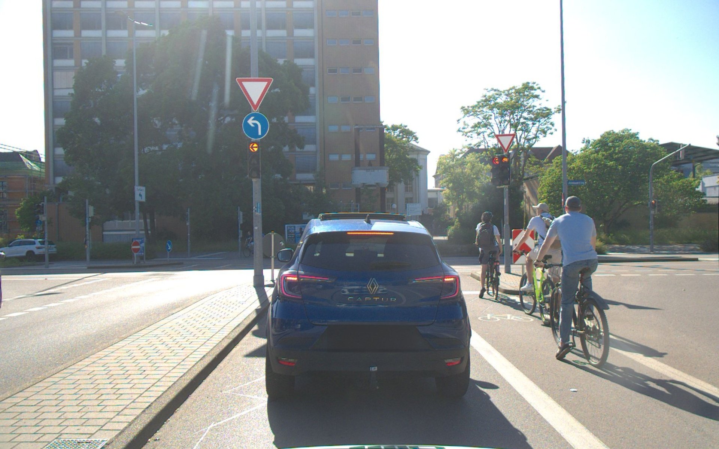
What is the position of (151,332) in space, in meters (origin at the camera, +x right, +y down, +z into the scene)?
(-2.81, 1.39, 7.91)

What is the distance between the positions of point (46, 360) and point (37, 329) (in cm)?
281

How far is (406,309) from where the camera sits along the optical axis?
4.89 meters

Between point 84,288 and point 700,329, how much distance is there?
48.2 ft

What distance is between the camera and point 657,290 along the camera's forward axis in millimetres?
13509

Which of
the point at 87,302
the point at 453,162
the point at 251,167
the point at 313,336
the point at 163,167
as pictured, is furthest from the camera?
the point at 453,162

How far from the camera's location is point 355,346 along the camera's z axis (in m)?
4.83

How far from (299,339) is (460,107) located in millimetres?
65798

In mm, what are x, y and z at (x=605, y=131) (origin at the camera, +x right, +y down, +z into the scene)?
(18526, -6602, 46587)

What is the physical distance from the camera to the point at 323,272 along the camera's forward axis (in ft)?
16.1

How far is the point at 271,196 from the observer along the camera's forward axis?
54.5 m

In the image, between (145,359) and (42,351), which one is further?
(42,351)

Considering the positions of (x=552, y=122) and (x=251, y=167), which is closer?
(x=251, y=167)

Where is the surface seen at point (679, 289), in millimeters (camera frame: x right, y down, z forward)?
(7094, 1482, 13632)

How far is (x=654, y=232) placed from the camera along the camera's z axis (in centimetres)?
4629

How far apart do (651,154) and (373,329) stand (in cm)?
4427

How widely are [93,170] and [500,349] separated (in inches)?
1788

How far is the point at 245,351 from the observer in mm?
7294

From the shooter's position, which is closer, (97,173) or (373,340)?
(373,340)

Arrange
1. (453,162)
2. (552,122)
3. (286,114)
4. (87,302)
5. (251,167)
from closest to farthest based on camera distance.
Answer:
1. (87,302)
2. (251,167)
3. (286,114)
4. (552,122)
5. (453,162)

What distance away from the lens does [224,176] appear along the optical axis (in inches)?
2049

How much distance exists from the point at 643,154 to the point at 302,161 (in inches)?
1845

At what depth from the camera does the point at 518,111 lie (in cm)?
7070
